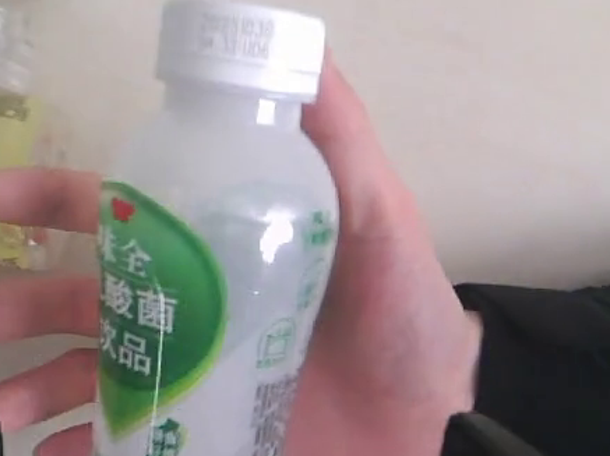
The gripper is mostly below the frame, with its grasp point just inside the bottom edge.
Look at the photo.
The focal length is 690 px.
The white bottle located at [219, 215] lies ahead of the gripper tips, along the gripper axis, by 42 mm.
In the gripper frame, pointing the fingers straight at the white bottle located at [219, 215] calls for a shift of 1 mm to the right and 31 mm up.
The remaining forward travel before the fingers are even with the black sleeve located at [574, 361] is 94 mm.
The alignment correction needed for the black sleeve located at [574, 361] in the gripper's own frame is 114 mm to the right and 32 mm down.
